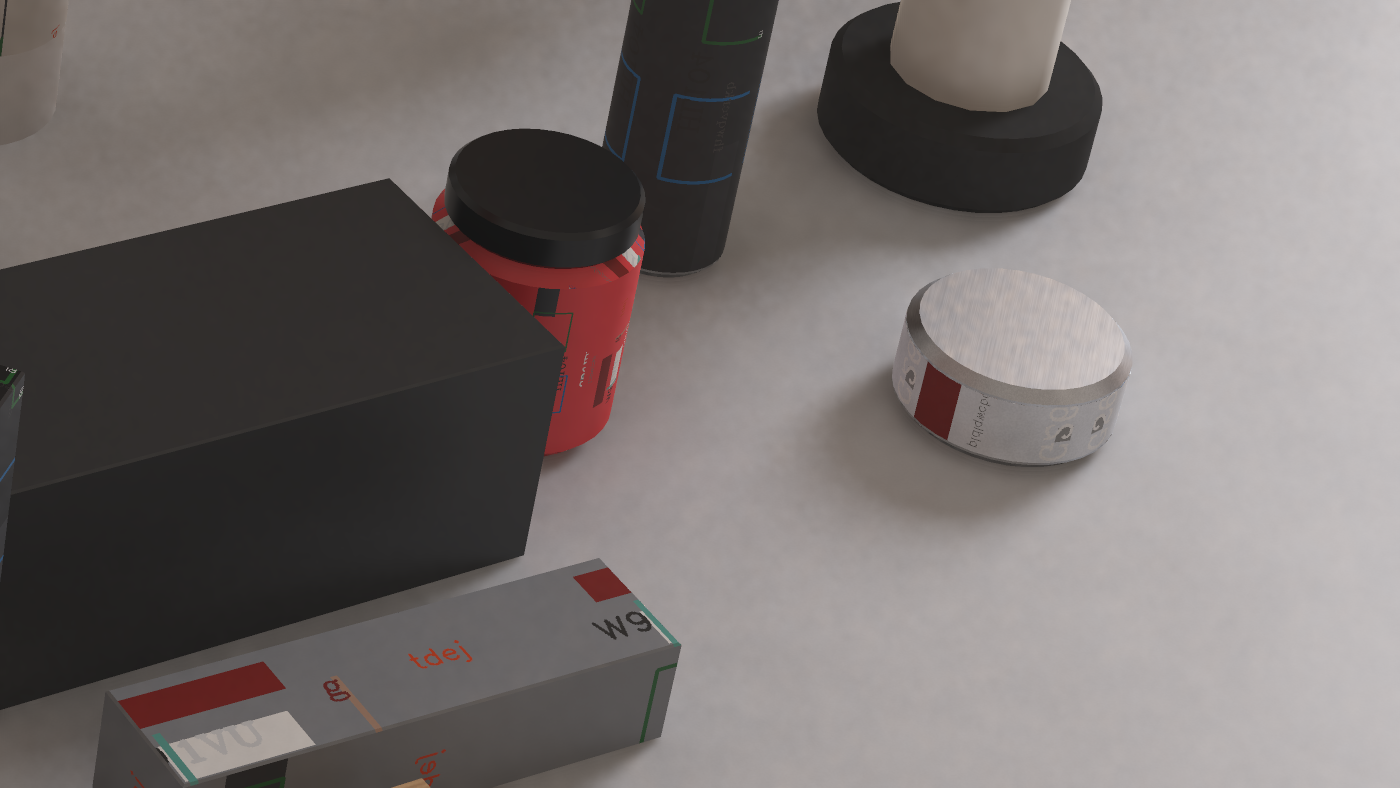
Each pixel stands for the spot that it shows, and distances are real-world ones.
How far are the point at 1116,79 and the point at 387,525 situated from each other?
51.3 cm

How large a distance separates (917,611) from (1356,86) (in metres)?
0.460

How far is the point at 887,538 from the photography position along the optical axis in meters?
1.653

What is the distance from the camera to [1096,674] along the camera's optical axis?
1.610m

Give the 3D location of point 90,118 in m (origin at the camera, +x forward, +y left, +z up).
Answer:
(1.782, 0.232, 0.105)

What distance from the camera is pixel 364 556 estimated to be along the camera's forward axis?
1.555 metres

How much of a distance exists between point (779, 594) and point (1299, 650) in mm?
187

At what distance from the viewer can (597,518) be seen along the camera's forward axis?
1632mm

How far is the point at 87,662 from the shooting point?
4.927 feet

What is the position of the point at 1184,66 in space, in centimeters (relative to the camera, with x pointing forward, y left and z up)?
(196.7, -20.4, 13.8)

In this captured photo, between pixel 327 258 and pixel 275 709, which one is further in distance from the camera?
pixel 327 258

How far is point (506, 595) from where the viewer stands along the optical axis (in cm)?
152.0

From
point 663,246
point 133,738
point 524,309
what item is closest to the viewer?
point 133,738

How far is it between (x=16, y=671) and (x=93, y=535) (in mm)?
53

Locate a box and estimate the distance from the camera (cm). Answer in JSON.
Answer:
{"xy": [409, 696], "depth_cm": 146.9}

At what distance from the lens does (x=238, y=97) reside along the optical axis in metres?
1.814

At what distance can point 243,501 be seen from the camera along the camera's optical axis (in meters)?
1.503

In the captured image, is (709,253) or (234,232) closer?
(234,232)
